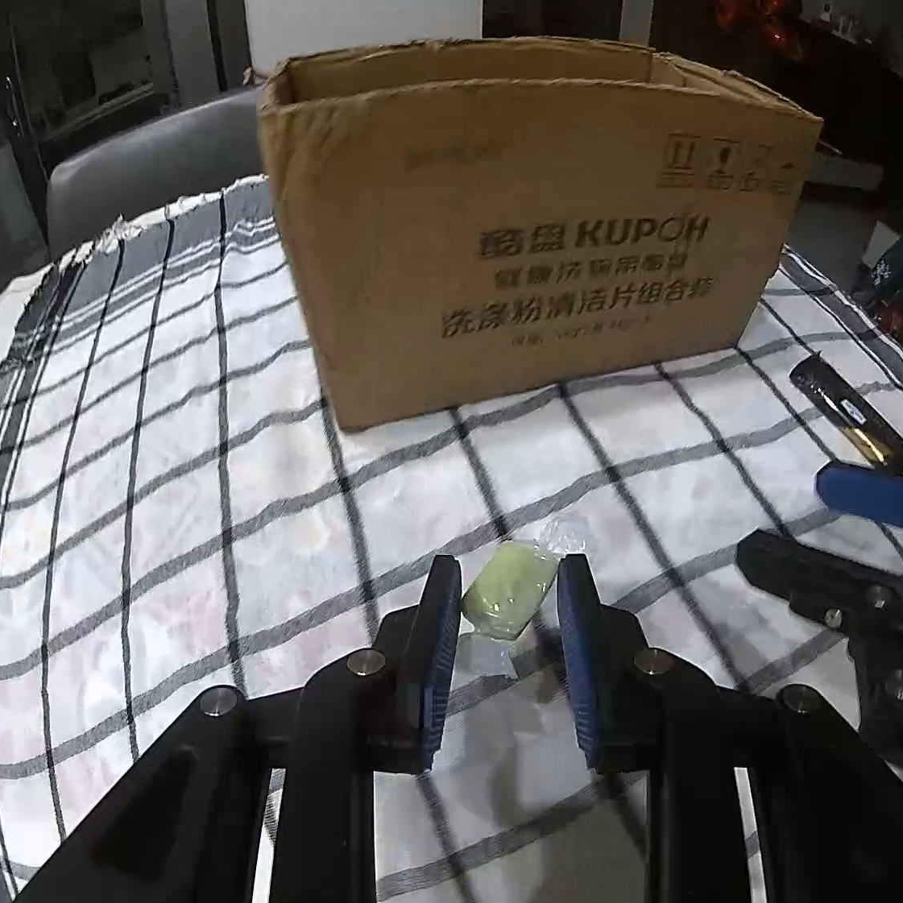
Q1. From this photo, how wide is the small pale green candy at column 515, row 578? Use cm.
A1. About 1.7cm

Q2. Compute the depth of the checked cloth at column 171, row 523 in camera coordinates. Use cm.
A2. About 19.0cm

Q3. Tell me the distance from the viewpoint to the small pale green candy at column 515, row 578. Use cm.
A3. About 12.0cm

